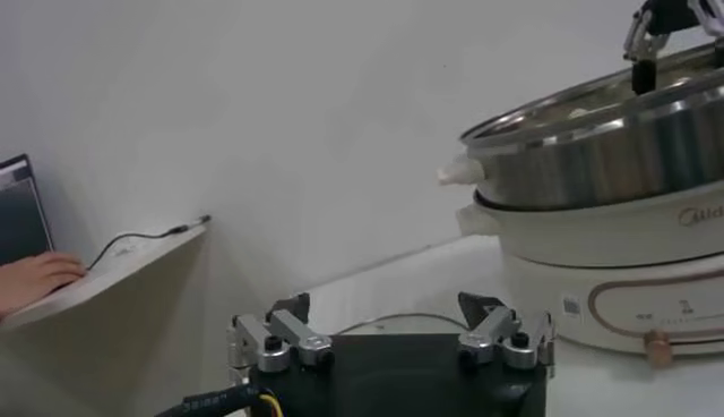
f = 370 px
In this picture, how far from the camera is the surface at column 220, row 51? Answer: 71.2 centimetres
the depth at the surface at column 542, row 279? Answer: 34.5 centimetres
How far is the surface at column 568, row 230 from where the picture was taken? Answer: 30.1 centimetres
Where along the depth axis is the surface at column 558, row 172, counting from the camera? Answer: 28.8 centimetres
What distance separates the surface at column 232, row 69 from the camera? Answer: 71.7 centimetres
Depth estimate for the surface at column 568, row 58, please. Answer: 66.2 centimetres
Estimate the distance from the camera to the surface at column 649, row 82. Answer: 41.3 centimetres
